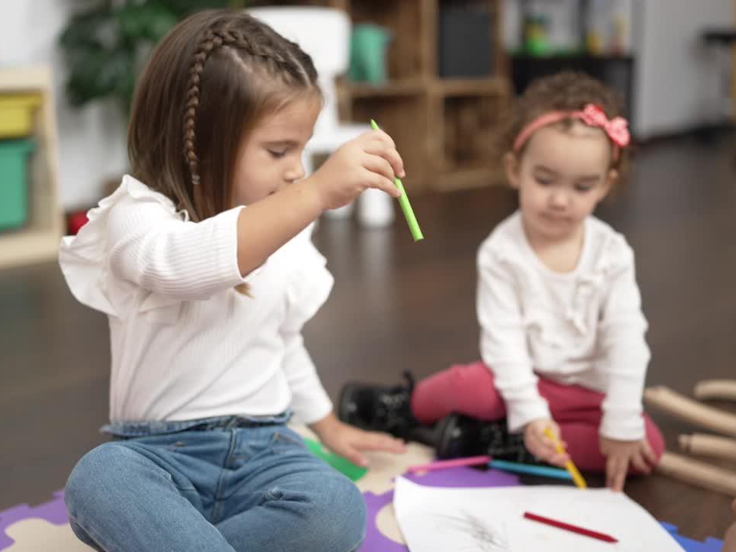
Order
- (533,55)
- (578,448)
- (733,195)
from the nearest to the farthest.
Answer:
1. (578,448)
2. (733,195)
3. (533,55)

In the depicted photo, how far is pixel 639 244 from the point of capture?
8.51 feet

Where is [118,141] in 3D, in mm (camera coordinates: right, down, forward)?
(-857, -462, 3197)

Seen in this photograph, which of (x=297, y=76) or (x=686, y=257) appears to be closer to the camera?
(x=297, y=76)

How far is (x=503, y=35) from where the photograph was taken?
14.3ft

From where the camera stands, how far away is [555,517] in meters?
0.97

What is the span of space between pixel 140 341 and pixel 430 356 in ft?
2.55

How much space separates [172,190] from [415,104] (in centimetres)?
310

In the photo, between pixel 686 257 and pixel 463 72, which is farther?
pixel 463 72

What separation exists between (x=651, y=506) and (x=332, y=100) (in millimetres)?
2300

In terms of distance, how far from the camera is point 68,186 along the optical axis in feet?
10.1

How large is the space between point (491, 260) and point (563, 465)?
0.27 meters

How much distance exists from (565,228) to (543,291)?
86 mm

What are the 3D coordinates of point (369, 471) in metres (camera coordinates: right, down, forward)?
(0.00, 0.24, 1.12)

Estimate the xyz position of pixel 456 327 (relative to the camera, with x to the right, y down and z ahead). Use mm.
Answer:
(171, 100, 1781)

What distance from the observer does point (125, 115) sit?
294 centimetres

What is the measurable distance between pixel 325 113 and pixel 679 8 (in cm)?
409

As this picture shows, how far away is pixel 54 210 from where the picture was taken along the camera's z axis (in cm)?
254

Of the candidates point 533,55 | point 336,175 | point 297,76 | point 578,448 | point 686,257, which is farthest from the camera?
point 533,55

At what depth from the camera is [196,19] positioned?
885 mm

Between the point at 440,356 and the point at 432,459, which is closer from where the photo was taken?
the point at 432,459

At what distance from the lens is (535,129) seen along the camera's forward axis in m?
1.17

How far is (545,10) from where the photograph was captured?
505cm
